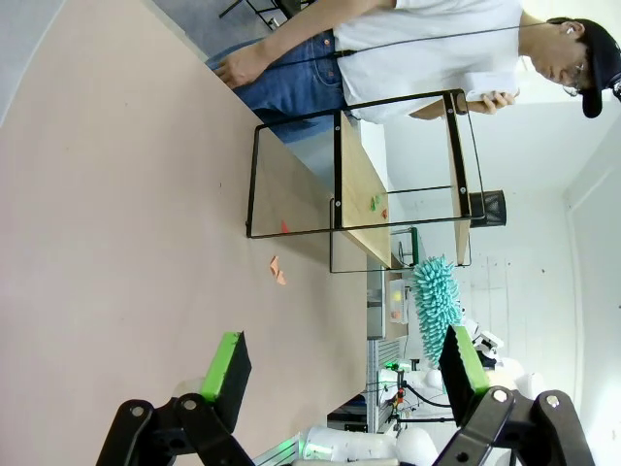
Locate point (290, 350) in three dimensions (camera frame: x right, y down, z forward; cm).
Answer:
(-4.0, 22.1, 66.5)

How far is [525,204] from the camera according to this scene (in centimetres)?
324.4

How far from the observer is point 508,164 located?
2.758m

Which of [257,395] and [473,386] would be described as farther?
[257,395]

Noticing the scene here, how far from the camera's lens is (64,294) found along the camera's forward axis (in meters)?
0.255

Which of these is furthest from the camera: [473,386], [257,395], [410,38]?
[410,38]

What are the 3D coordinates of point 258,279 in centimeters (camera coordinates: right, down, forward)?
(-8.7, 6.8, 57.8)

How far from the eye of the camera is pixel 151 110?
0.371m

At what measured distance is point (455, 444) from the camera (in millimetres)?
73

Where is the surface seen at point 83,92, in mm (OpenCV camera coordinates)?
(-228, -146, 279)

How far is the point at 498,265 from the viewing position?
3248 millimetres

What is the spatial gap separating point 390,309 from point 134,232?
6.701 ft

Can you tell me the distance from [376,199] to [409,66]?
0.315m

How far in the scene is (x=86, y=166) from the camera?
28.7 cm

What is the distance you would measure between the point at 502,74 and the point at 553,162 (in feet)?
8.518

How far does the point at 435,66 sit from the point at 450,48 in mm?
58

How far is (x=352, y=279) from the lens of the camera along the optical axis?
3.629 feet

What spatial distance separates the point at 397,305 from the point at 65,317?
2.243 metres

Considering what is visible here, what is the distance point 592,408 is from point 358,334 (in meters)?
2.937

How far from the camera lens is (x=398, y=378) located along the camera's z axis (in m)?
1.989

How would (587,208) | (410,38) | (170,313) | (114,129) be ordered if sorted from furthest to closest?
(587,208) → (410,38) → (170,313) → (114,129)

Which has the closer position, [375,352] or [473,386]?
[473,386]

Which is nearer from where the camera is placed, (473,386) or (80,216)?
(473,386)
